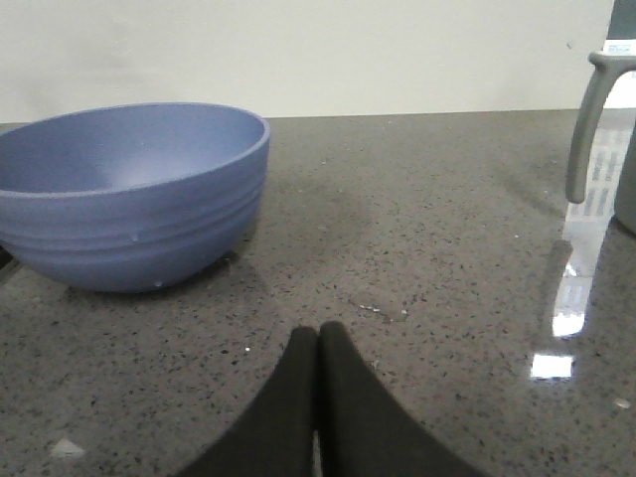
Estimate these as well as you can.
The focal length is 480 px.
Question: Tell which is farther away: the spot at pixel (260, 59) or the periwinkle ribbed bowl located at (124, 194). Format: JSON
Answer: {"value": "spot at pixel (260, 59)"}

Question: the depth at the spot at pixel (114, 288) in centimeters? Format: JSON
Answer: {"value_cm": 23.0}

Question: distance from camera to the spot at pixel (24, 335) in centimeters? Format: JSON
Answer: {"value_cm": 23.1}

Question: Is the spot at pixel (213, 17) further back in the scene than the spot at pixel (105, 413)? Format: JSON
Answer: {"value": true}

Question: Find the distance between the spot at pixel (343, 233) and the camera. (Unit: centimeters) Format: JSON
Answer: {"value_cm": 31.1}

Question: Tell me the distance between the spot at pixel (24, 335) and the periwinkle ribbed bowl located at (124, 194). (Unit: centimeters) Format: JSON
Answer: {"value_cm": 9.8}

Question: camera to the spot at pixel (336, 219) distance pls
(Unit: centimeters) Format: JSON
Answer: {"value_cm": 33.0}

